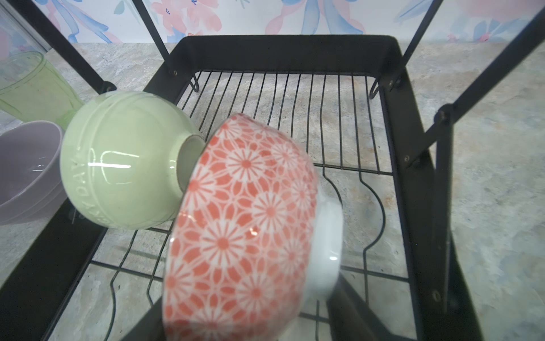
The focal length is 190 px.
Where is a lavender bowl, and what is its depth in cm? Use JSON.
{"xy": [33, 195], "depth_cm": 18.2}
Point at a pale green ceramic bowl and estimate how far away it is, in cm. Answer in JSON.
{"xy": [133, 143], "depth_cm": 12.8}
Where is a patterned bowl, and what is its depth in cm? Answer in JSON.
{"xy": [254, 256], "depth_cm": 6.1}
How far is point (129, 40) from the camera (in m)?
0.466
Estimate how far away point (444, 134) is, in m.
0.121
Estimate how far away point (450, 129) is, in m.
0.118
